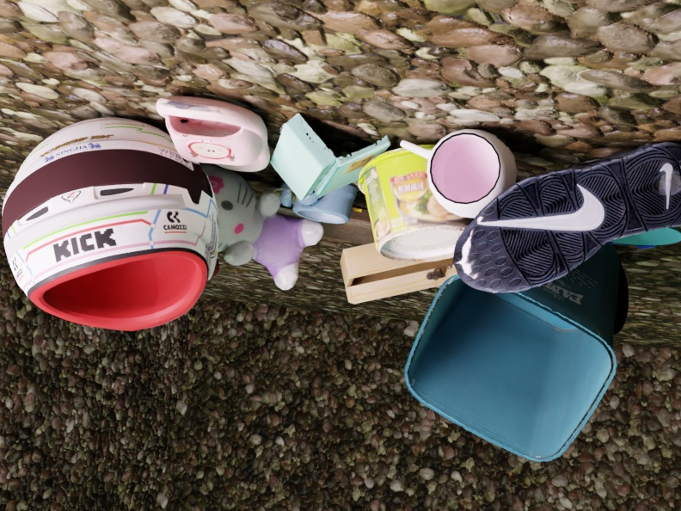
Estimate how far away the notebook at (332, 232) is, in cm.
128.1
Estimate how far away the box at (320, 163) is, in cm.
92.9
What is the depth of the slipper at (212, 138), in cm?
89.0
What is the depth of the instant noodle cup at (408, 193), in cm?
89.9
